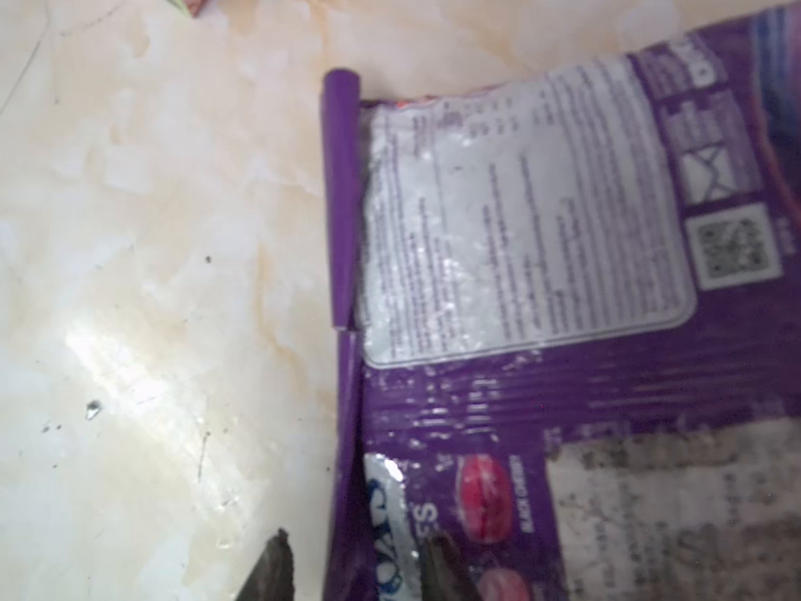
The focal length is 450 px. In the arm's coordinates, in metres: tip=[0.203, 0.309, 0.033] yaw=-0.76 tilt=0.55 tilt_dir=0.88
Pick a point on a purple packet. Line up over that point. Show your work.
Purple packet: at (673, 265)
Going straight down, the gripper lands at: (348, 550)
Offset right in the image ~ 0.061 m
Offset up in the image ~ 0.055 m
Image right, in the arm's axes = (cos(yaw), sin(yaw)) = (cos(-0.76), sin(-0.76)) = (0.725, -0.689)
Image up, in the arm's axes = (-sin(yaw), cos(yaw)) = (0.689, 0.725)
Move = offset right * image right + offset up * image up = 0.061 * (0.725, -0.689) + 0.055 * (0.689, 0.725) = (0.082, -0.002) m
Target = tip + move = (0.203, 0.309) + (0.082, -0.002) = (0.285, 0.307) m
Length of the move = sqrt(0.082**2 + (-0.002)**2) = 0.082 m
Lined up already (within 0.02 m)? 0.082 >= 0.02, so no
